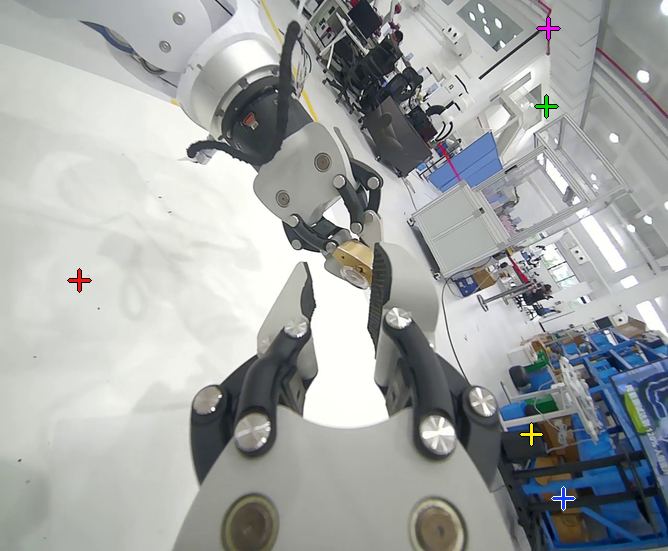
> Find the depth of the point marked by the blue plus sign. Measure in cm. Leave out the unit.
167
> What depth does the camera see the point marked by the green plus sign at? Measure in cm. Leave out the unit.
572
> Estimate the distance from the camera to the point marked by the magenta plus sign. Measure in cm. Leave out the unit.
450
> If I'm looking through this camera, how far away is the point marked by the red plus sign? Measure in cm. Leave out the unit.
21
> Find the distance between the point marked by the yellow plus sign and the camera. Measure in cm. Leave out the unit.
164
